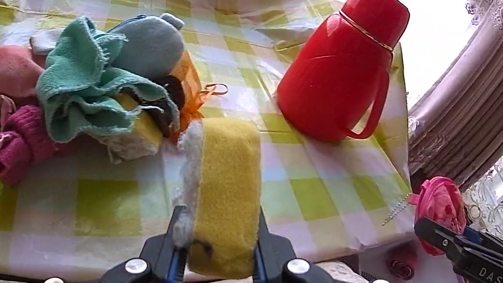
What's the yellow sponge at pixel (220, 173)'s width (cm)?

2.6 cm.

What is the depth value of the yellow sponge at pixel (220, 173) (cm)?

9.6 cm.

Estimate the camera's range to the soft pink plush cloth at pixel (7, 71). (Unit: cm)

19.7 cm.

